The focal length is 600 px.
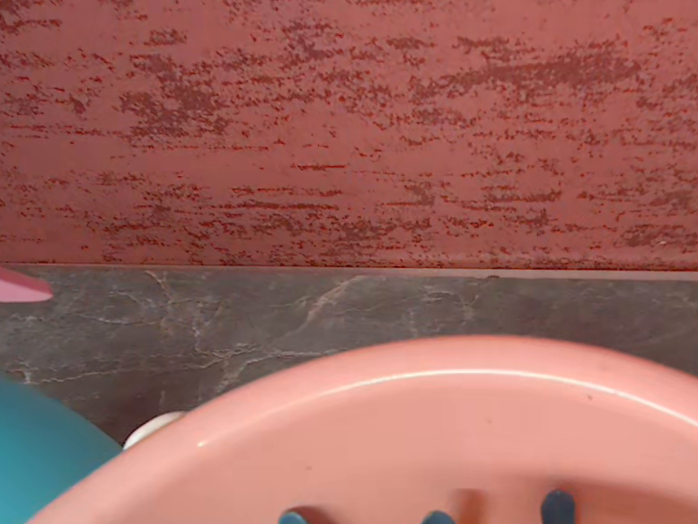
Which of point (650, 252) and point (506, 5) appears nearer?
point (506, 5)

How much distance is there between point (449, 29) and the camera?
1.075 ft

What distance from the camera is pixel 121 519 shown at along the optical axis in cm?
14.4

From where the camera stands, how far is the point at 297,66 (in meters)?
0.375

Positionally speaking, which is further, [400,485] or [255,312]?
[255,312]

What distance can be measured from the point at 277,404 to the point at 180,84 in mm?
300

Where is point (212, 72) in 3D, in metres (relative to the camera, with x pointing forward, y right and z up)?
(0.397, -0.072, 0.100)

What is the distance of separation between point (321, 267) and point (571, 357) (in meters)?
0.367

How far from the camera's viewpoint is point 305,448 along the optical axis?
155 millimetres

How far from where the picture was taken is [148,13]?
1.256ft

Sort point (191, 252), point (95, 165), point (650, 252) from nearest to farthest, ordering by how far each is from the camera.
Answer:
point (650, 252) → point (95, 165) → point (191, 252)

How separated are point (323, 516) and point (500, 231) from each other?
28.1 cm

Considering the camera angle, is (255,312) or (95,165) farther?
(95,165)

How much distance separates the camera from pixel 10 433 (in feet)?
0.931

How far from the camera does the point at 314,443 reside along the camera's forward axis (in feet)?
0.505

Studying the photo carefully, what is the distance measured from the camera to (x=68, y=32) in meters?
0.409

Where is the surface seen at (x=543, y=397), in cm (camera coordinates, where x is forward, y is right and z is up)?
(13.2, 4.5, -2.9)

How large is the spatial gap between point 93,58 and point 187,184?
86mm

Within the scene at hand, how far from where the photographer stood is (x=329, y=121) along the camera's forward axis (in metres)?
0.393

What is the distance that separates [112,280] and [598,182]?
355 mm

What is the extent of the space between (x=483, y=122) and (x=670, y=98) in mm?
107

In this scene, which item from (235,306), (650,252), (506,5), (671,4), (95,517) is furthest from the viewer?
(235,306)

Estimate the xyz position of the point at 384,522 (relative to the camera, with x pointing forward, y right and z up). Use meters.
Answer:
(0.166, 0.010, -0.068)
